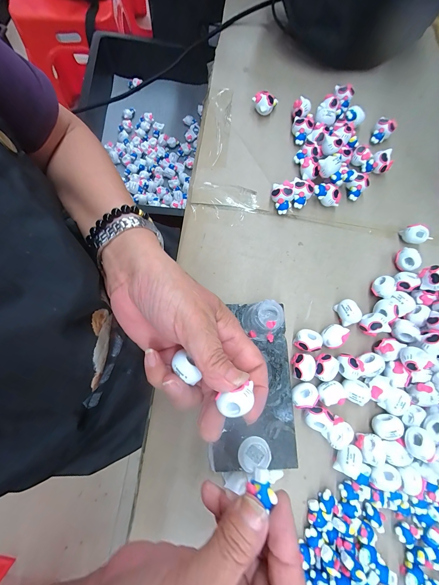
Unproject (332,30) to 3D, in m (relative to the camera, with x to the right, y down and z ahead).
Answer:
(0.138, -0.319, 0.298)

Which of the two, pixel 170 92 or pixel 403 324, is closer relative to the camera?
pixel 403 324

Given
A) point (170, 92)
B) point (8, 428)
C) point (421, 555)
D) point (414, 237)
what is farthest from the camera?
point (170, 92)

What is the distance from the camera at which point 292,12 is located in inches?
11.92

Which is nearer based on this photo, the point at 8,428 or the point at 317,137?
the point at 8,428

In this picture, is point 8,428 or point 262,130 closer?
point 8,428

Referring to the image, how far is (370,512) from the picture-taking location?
0.223 meters

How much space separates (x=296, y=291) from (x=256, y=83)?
0.304m

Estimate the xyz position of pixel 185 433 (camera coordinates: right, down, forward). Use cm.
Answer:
(-3.3, 13.7, 23.7)

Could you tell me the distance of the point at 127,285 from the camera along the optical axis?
0.584 ft

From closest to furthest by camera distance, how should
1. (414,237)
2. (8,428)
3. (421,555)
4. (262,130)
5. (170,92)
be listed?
1. (8,428)
2. (421,555)
3. (414,237)
4. (262,130)
5. (170,92)

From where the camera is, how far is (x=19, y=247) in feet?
0.509

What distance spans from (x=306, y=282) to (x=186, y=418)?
190 millimetres

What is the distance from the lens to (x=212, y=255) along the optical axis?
0.280 m

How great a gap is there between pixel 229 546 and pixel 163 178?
0.603 m

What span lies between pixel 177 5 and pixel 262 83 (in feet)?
1.293

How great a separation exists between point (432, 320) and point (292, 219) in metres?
0.179

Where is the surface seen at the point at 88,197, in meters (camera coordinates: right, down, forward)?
(-0.123, -0.089, 0.230)

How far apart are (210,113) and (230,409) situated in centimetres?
35.2

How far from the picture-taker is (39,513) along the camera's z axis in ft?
2.486

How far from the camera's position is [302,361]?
23.8 cm

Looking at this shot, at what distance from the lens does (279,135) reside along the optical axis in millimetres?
323

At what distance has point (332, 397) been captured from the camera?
0.774ft
